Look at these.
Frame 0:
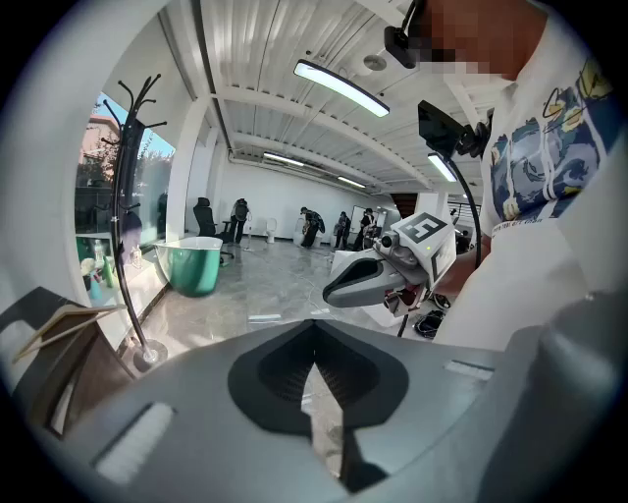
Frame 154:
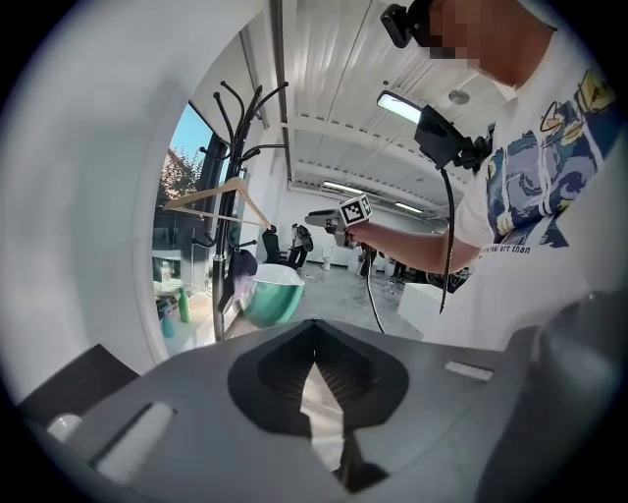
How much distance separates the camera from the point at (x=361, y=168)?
3.21m
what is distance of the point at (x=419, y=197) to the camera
3.86m
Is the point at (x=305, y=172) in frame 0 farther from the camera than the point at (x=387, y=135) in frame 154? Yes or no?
Yes
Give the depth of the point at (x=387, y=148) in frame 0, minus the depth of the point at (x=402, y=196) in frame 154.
-1.22m
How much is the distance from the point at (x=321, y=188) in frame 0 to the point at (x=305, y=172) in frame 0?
0.76m
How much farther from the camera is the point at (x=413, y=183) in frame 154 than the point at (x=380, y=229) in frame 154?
2.77m
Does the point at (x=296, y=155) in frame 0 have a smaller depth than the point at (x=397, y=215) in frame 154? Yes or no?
Yes
